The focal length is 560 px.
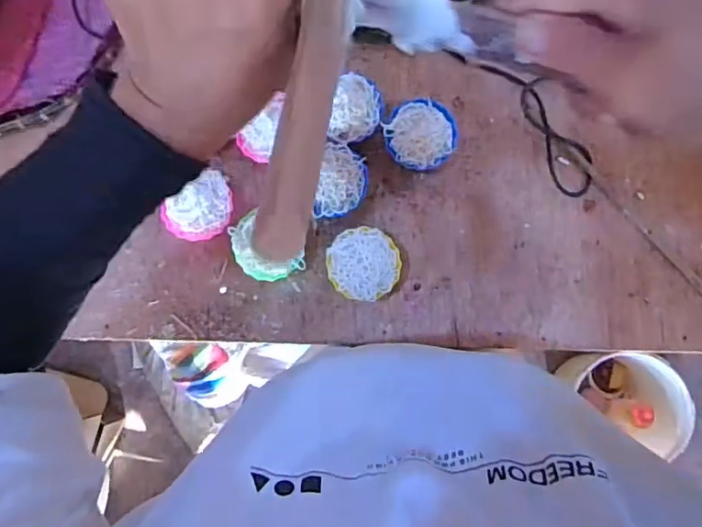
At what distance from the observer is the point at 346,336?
48.9 centimetres

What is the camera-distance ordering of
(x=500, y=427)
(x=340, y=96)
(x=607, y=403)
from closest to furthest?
(x=500, y=427) → (x=340, y=96) → (x=607, y=403)

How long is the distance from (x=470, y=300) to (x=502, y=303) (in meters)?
0.03

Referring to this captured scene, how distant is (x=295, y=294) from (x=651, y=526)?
1.087 feet

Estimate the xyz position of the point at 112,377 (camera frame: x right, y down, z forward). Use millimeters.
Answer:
(-581, 278, 1367)

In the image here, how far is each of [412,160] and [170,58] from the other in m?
0.27

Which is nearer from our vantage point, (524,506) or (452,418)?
(524,506)

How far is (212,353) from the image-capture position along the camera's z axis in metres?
1.24

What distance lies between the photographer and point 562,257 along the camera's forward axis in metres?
0.48

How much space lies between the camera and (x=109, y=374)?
1362 mm

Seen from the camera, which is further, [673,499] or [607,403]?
[607,403]

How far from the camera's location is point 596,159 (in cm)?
49.3

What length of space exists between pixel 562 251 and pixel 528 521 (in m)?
0.30

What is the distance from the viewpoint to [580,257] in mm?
484

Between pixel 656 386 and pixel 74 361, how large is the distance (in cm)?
128.6

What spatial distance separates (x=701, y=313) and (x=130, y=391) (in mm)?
1232

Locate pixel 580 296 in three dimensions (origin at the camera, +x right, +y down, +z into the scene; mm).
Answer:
(199, 28, 479)

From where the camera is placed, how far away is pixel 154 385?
130.5cm

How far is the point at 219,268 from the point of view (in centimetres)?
49.7

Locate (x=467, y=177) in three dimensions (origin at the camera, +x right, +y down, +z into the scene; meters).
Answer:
(0.105, -0.077, 0.500)

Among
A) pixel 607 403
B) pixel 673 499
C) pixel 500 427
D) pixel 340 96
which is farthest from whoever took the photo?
pixel 607 403

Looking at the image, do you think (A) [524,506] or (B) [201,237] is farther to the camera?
(B) [201,237]

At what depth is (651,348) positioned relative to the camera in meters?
0.47
